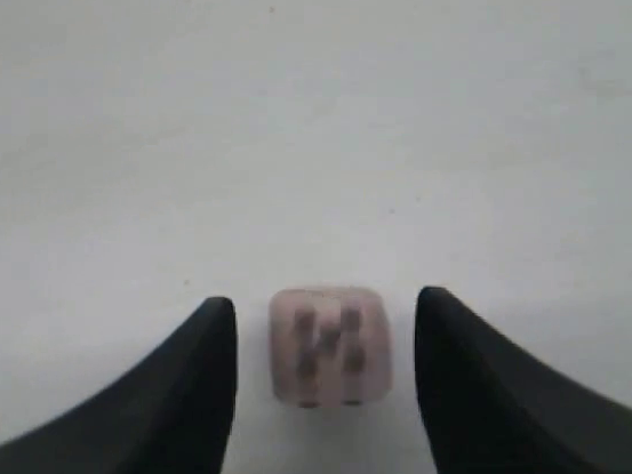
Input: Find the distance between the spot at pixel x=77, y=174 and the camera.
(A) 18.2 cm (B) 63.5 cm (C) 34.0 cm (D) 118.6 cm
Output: A
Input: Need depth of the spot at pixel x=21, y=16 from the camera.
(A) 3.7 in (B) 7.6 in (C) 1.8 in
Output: B
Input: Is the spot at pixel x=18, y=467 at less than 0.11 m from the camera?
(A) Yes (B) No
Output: A
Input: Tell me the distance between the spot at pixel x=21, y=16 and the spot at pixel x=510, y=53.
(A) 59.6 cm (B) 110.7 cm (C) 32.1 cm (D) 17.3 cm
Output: D
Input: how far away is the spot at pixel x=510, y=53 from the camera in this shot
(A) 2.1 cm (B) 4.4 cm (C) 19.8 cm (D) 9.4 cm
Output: C
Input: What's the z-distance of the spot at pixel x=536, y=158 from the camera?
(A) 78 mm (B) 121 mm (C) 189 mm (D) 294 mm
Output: C
